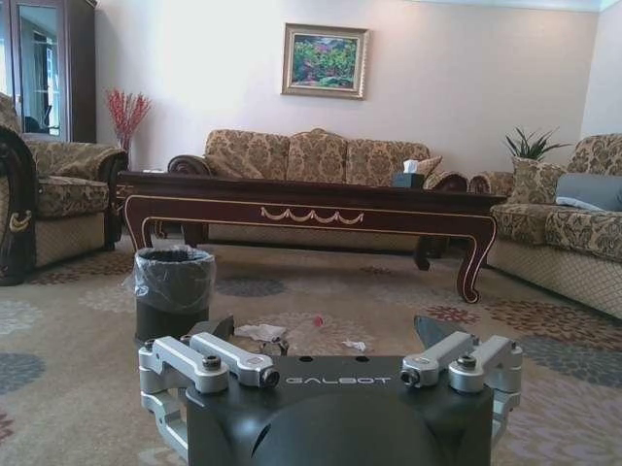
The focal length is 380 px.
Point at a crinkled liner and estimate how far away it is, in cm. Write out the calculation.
Location: (171, 281)
Opposite edges: (134, 266), (213, 290)
Size in the image = √((213 − 134)² + (290 − 266)²) = 83 px
Actual size ≈ 23.8 cm
Distance from the camera = focal length × actual size ÷ size in the image = 380 × 23.8 ÷ 83 = 109.0 cm
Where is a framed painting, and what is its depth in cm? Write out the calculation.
Location: (325, 62)
Opposite edges: (285, 58), (365, 64)
Size in the image = √((365 − 285)² + (64 − 58)²) = 80 px
Actual size ≈ 76.4 cm
Distance from the camera = focal length × actual size ÷ size in the image = 380 × 76.4 ÷ 80 = 362.9 cm
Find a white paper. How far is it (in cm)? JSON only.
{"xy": [264, 332], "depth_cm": 123.6}
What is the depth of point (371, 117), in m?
3.673
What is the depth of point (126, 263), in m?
2.116
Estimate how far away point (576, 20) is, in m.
3.577
